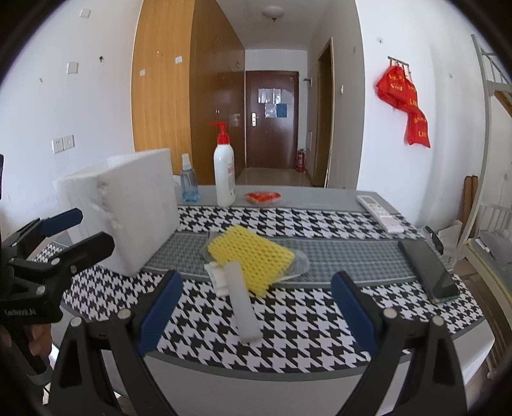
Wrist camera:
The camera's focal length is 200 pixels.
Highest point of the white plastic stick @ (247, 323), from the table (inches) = 1.1
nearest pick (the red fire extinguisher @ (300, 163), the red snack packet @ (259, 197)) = red snack packet
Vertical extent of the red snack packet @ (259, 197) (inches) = 1.0
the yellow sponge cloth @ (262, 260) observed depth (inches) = 9.9
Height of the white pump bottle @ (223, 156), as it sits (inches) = 6.0
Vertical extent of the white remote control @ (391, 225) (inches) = 0.8
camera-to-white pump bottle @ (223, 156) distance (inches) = 16.3
